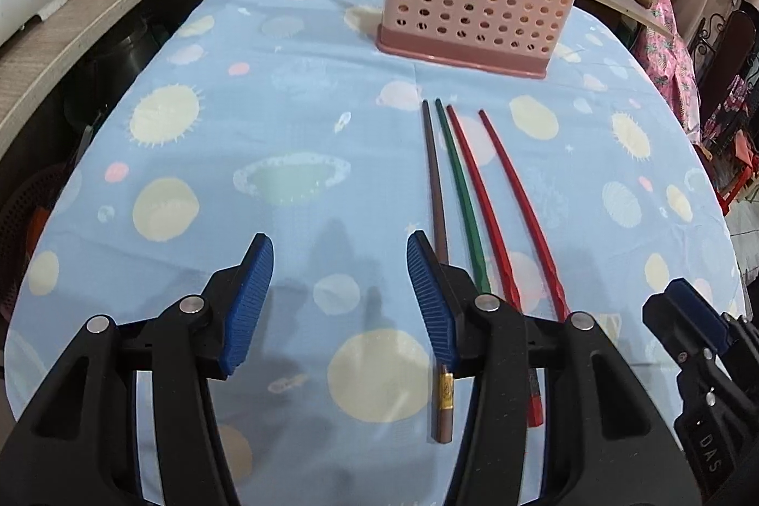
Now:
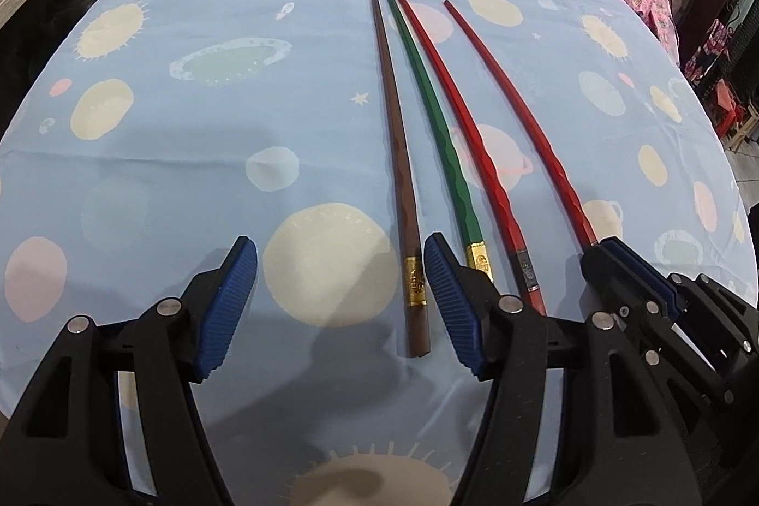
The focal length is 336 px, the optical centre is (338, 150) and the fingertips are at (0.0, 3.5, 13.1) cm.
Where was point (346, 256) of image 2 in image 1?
[388, 368]
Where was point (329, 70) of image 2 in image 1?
[385, 197]
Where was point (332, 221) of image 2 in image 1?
[382, 342]
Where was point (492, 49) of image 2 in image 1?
[528, 171]
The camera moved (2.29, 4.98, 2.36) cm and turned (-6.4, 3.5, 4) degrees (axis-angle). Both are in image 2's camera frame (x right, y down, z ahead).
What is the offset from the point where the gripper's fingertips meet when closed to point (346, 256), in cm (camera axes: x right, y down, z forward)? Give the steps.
Same point in image 1: (388, 368)
Lens distortion: too large to triangulate
Estimated depth: about 13.0 cm
Right of the camera = (x - centre x) * depth / focal length = (346 - 338) * 13.0 / 336 = 0.3 cm
Down from the camera = (y - centre y) * depth / focal length = (256 - 150) * 13.0 / 336 = 4.1 cm
Offset = (right, down, depth) - fingertips = (0.3, 4.1, 13.0) - (0.0, 3.5, 13.1) = (0.3, 0.6, -0.1) cm
Between the fingers? yes
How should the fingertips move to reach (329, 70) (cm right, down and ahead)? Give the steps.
Same point in image 1: (385, 197)
Lens distortion: small
Corrected for the turn = (385, 197) rotated by (6.4, -3.5, -4) degrees = (366, 156)
Shift in y = 156 - 70 = 86 px
Pixels from centre = 156 - 150 = 6 px
Depth = (focal length * move down - pixels from centre * move ahead) / shift = (336 * 4.98 - 6 * 2.36) / 86 = (1673.28 - 14.16) / 86 = 1659.12 / 86 = 19.3 cm
Right of the camera = (x - centre x) * depth / focal length = (329 - 338) * 19.3 / 336 = -0.5 cm
Down from the camera = (y - centre y) * depth / focal length = (70 - 150) * 19.3 / 336 = -4.6 cm
Offset = (right, down, depth) - fingertips = (-0.5, -4.6, 19.3) - (0.0, 3.5, 13.1) = (-0.5, -8.1, 6.2) cm
Between the fingers? no
